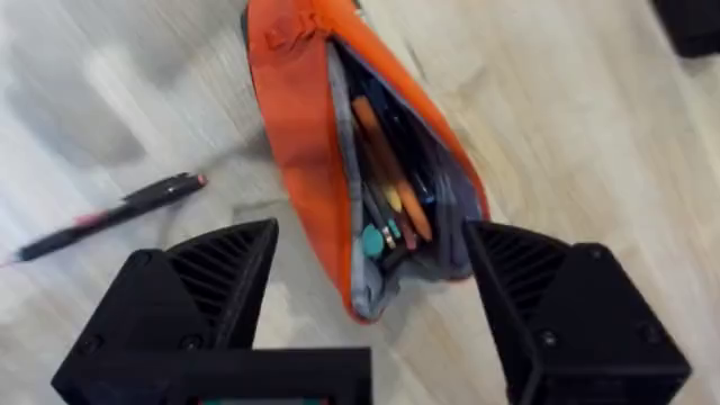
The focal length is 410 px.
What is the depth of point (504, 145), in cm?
32.8
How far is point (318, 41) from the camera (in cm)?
20.8
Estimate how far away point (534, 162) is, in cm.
33.5
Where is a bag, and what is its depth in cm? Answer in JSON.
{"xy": [333, 60], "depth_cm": 21.1}
